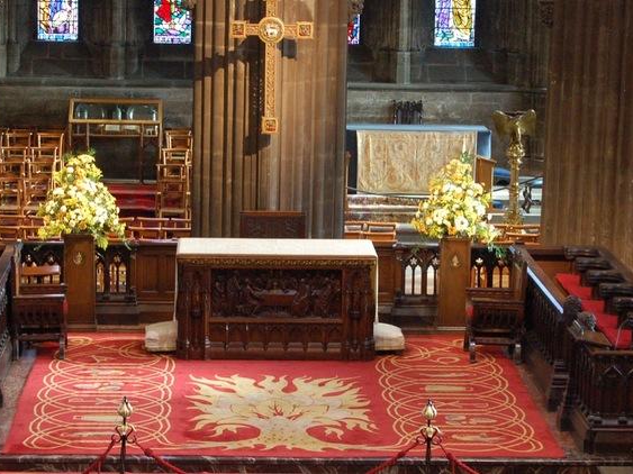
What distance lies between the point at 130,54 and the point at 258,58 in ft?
50.7

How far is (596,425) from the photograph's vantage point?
13.9 meters

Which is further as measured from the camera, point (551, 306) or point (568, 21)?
point (568, 21)

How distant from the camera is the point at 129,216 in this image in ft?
93.5

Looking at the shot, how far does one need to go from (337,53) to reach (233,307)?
3.52m

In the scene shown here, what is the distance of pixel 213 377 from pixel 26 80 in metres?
18.2

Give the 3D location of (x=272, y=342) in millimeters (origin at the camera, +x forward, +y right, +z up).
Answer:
(16667, -400, -960)

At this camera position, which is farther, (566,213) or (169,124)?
(169,124)

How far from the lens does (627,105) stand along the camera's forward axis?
20363 mm

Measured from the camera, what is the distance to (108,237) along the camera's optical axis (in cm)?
1993

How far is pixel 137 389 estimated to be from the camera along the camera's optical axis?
51.2 ft

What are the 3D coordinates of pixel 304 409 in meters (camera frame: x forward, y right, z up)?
(15.01, -0.10, -1.42)

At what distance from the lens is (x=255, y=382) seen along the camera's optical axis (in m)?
15.8

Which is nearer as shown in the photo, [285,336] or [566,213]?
[285,336]

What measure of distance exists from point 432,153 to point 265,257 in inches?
537

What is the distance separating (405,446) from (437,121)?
67.0 ft

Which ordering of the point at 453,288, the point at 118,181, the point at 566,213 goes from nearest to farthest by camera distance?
the point at 453,288
the point at 566,213
the point at 118,181

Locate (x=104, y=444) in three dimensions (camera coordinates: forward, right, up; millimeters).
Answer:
(13871, -1617, -1579)

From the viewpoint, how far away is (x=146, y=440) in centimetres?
1403

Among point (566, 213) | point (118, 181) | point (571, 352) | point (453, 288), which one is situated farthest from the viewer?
point (118, 181)

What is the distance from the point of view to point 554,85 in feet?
72.0

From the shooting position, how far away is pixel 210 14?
18.6 meters

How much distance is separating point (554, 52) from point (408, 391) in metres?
7.44
